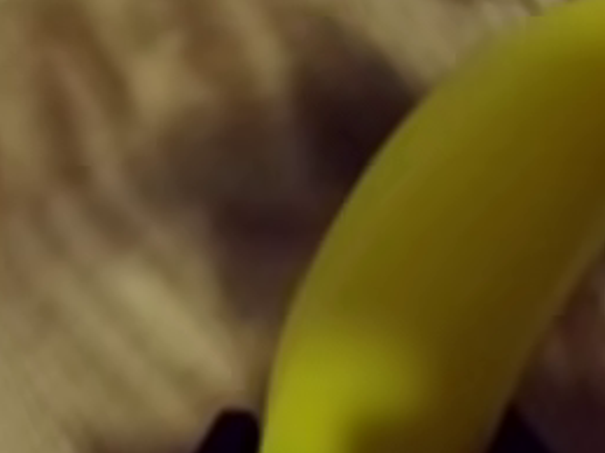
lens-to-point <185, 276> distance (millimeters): 223
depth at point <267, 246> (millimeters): 212
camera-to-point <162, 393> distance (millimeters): 235
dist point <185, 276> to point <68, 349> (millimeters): 48
